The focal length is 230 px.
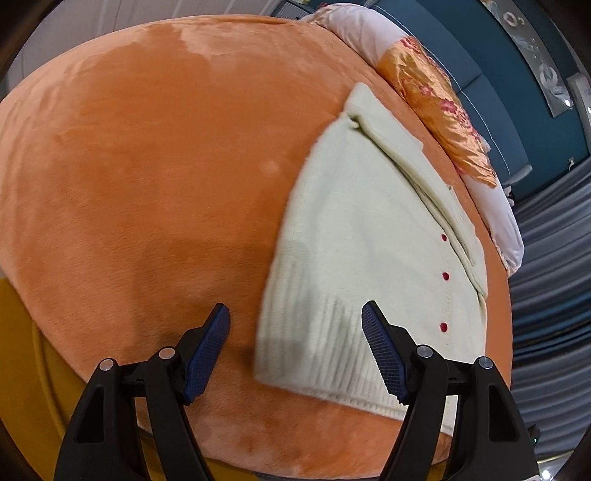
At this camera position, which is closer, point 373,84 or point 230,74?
point 230,74

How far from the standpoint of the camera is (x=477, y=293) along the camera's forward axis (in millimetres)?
376

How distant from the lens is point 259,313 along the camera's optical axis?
0.130 meters

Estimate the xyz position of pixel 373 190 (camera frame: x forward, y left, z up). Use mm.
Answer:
(236, -85, 64)

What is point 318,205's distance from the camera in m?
0.174

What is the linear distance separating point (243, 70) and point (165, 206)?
204 millimetres

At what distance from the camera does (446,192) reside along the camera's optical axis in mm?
380

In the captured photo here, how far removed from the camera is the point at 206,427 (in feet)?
0.299

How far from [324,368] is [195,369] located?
0.091 metres

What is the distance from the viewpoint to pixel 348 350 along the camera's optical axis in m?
0.146

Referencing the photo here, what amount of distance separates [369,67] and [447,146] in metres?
0.456

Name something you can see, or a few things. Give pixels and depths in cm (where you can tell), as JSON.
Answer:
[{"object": "orange plush bedspread", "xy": [148, 166], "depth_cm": 11.6}, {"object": "orange floral satin pillow", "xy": [440, 111], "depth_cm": 67.5}, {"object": "layered bands", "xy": [417, 162]}]

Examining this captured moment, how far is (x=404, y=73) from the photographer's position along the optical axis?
0.645 m

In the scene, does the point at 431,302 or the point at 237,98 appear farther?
the point at 431,302

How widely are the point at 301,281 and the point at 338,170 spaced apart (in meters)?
0.120

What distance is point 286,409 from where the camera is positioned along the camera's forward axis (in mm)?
118

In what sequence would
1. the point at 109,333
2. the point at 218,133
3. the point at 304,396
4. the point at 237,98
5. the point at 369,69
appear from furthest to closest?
the point at 369,69, the point at 237,98, the point at 218,133, the point at 304,396, the point at 109,333

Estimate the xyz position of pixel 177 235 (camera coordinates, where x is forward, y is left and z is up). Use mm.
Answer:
(117, 66, 8)
